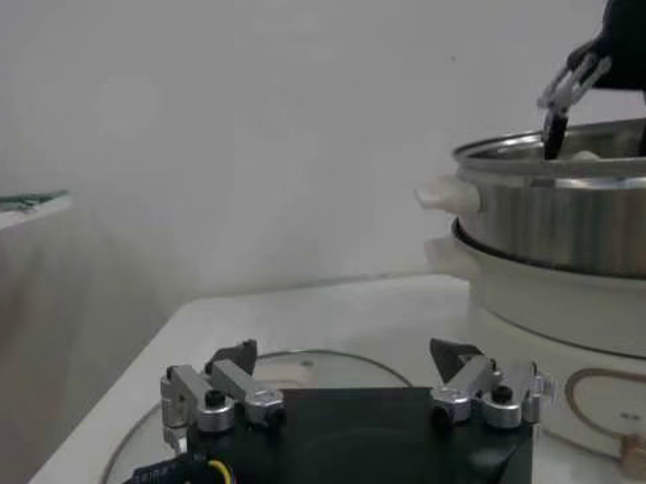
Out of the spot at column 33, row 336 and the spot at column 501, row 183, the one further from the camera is the spot at column 33, row 336.
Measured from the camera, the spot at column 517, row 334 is 13in away.
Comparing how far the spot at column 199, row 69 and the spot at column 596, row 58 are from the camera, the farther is the spot at column 199, row 69.
